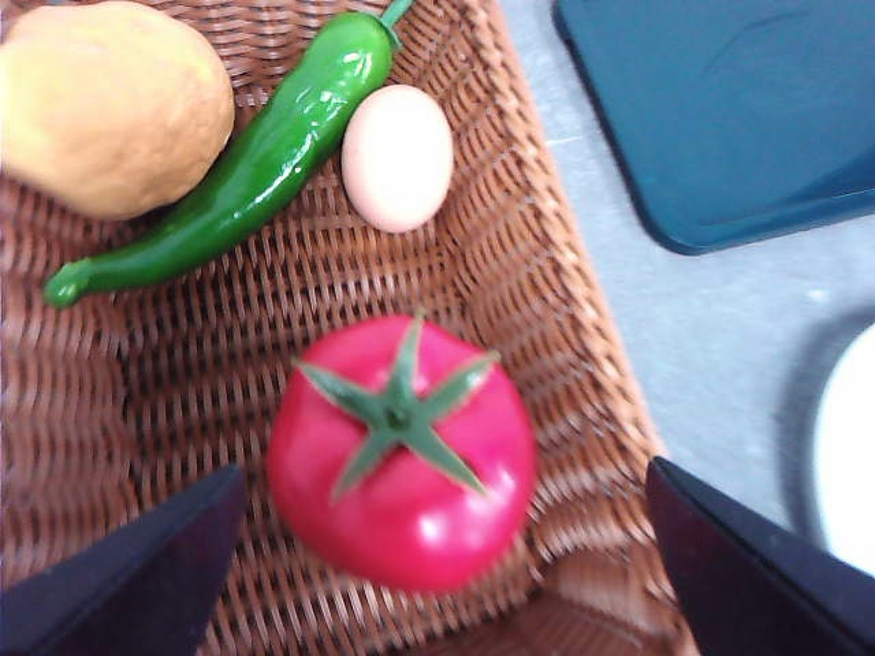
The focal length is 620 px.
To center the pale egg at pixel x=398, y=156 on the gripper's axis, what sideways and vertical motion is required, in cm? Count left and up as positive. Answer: 1.9, 5.0
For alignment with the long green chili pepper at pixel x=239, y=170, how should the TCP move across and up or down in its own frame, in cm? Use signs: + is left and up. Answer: 7.9, 4.5
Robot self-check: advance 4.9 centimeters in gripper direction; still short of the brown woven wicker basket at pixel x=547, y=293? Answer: Yes
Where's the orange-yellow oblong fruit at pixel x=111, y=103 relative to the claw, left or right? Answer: left
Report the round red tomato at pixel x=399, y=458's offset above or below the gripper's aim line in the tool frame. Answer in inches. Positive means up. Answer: -0.8
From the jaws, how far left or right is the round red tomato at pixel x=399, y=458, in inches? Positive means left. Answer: 0.5
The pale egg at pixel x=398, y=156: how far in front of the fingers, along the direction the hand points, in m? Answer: 0.135
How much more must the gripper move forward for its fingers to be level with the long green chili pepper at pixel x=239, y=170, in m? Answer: 0.135
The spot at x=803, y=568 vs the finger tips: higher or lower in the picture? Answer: Lower
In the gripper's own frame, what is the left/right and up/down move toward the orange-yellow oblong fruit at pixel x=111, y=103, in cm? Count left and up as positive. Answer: 10.1, 6.9
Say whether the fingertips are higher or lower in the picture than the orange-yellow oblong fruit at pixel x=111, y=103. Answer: Lower
